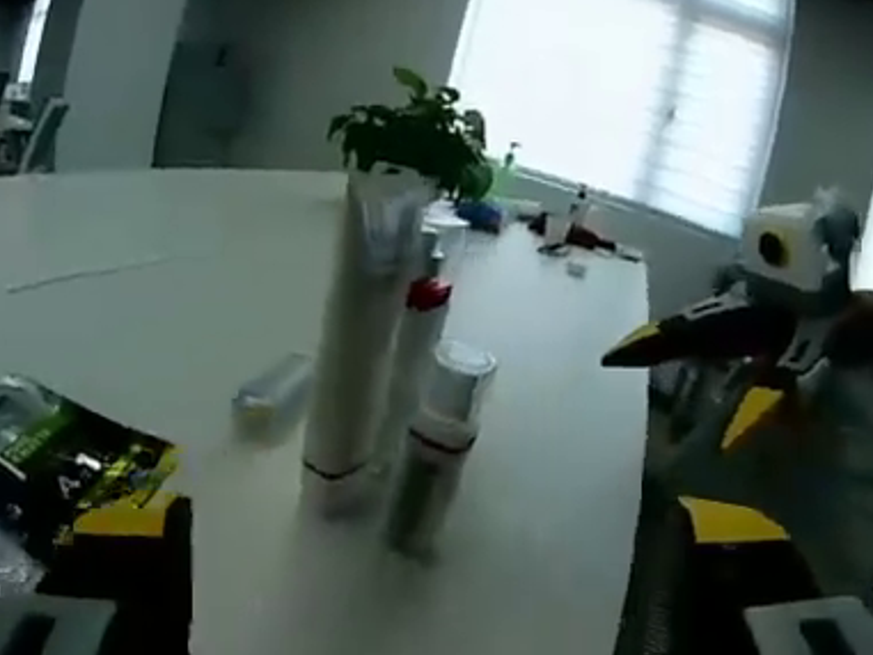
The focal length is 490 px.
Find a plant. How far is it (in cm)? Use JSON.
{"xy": [425, 133], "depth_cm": 103.7}
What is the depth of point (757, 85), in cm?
188.3
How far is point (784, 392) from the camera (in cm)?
20.9
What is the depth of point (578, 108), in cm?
231.7
